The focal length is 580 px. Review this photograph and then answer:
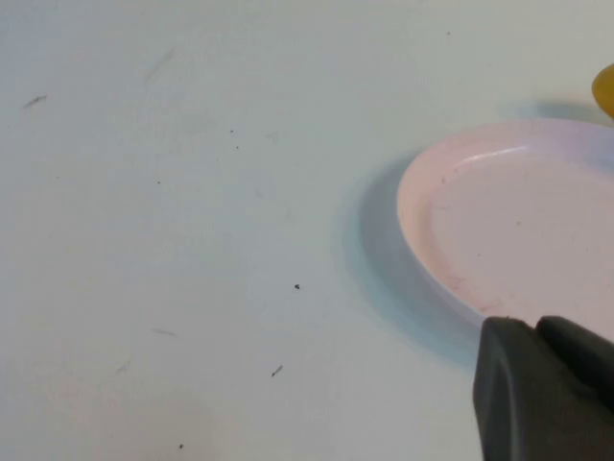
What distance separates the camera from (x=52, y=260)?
1.035ft

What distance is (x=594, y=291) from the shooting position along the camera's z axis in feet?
0.907

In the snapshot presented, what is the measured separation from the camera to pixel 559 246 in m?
0.300

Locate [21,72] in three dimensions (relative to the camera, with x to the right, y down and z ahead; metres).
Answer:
(-0.236, -0.139, 0.489)

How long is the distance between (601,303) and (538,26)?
318 millimetres

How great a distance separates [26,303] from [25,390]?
2.14 inches

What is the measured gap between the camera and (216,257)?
0.310 m

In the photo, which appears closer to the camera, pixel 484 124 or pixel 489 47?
pixel 484 124

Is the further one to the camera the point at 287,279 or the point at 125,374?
the point at 287,279

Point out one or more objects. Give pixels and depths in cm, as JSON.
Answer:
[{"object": "orange fruit", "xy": [604, 91], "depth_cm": 37.0}]

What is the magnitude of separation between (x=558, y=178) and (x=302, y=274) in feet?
0.540

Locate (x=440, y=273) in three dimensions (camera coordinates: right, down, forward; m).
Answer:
(0.068, 0.017, 0.288)

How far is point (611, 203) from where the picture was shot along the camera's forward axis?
1.056 feet

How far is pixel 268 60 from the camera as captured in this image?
1.578 feet

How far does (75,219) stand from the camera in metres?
0.341

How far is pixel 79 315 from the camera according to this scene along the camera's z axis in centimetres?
28.6

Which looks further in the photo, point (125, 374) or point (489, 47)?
point (489, 47)

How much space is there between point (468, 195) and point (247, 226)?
5.03 inches
